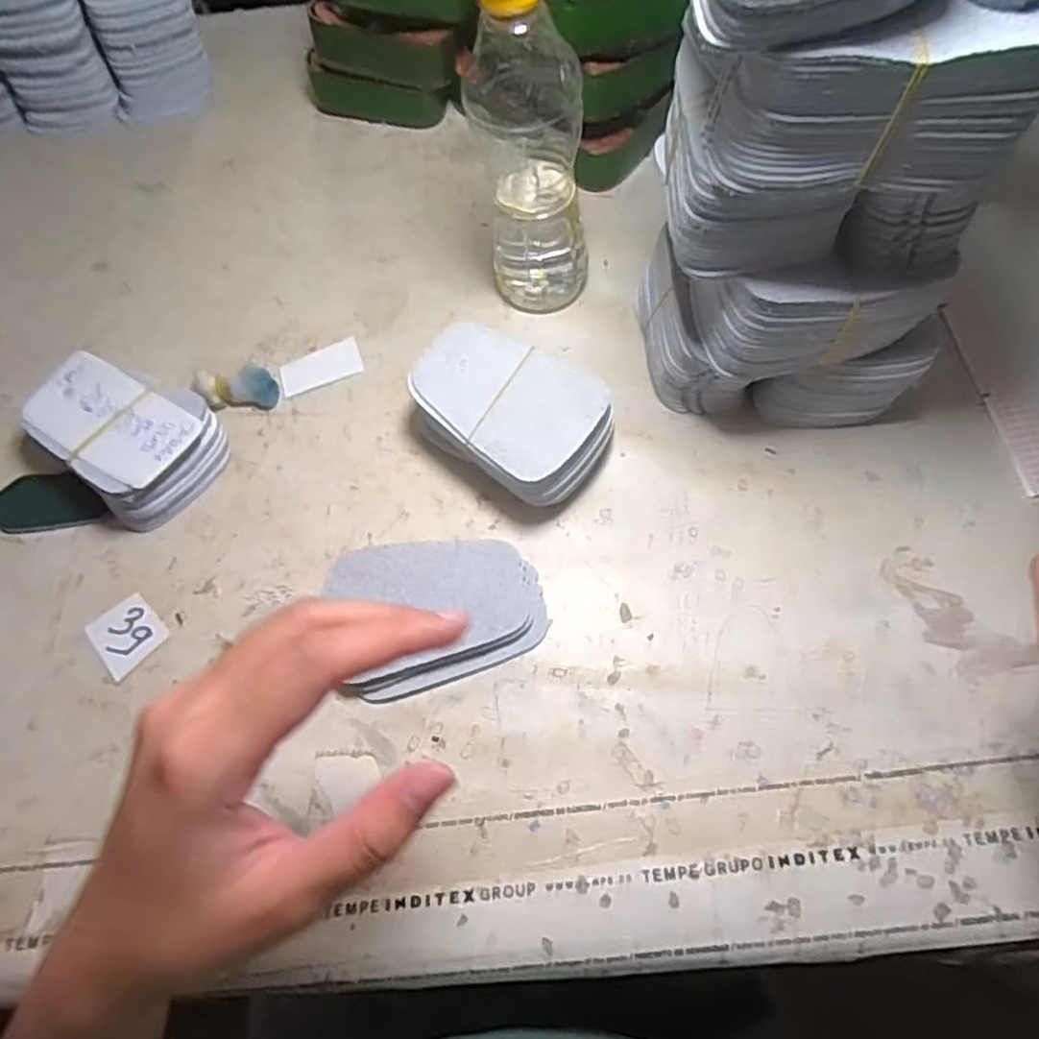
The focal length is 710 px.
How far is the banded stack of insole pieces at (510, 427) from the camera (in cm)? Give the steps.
Edge pixels: (425, 351), (597, 464)
Real size ≈ 11.4 cm
Size in the image = sqrt((597 - 425)^2 + (464 - 351)^2) = 206 px
Depth = focal length * real size / size in the image = 710 * 11.4 / 206 = 39.3 cm
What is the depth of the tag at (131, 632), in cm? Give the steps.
Edge pixels: (98, 657), (157, 615)
Real size ≈ 3.9 cm
Size in the image = sqrt((157 - 98)^2 + (657 - 615)^2) = 72 px
Depth = focal length * real size / size in the image = 710 * 3.9 / 72 = 38.5 cm
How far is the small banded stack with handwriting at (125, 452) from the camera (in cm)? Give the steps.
Edge pixels: (60, 364), (198, 497)
Real size ≈ 11.1 cm
Size in the image = sqrt((198 - 60)^2 + (497 - 364)^2) = 192 px
Depth = focal length * real size / size in the image = 710 * 11.1 / 192 = 41.0 cm
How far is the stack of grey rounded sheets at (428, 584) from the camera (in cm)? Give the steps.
Edge pixels: (345, 684), (546, 635)
Real size ≈ 10.7 cm
Size in the image = sqrt((546 - 345)^2 + (684 - 635)^2) = 207 px
Depth = focal length * real size / size in the image = 710 * 10.7 / 207 = 36.7 cm
